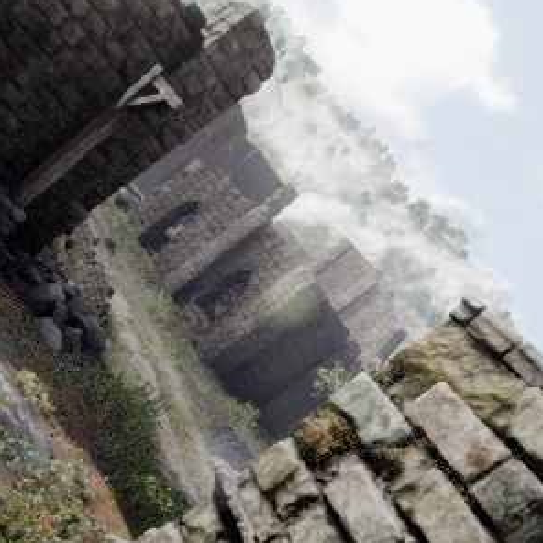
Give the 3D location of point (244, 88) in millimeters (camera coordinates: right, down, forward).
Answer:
(-581, -3762, 13379)

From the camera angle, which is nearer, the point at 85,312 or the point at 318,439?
the point at 318,439

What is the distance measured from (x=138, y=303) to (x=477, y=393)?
16.5m

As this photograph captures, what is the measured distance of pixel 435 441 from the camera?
612 cm

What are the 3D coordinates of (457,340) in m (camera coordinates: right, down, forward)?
(2.20, 0.85, 6.94)

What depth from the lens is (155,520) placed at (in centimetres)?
965

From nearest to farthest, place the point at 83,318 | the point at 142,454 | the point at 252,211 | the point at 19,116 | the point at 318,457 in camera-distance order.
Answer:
the point at 318,457, the point at 142,454, the point at 19,116, the point at 83,318, the point at 252,211

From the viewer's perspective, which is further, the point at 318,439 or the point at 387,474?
the point at 318,439

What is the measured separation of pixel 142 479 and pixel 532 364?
635 centimetres

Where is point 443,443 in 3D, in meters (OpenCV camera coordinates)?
(1.83, 1.84, 6.06)

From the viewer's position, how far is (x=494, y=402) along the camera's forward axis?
6.16 metres

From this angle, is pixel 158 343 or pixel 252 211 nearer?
pixel 158 343

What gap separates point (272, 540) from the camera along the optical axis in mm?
6339

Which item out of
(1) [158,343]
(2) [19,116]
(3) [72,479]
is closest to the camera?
(3) [72,479]

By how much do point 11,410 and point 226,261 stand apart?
66.9 ft

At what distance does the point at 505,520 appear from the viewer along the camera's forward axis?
523cm

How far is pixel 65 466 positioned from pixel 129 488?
1585 millimetres

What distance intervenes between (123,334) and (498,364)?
11602mm

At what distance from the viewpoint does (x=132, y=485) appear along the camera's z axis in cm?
939

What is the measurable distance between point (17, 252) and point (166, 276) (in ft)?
55.6

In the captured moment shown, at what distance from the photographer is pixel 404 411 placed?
6.57 meters

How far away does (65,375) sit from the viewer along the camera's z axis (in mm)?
10547

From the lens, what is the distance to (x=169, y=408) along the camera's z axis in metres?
15.0
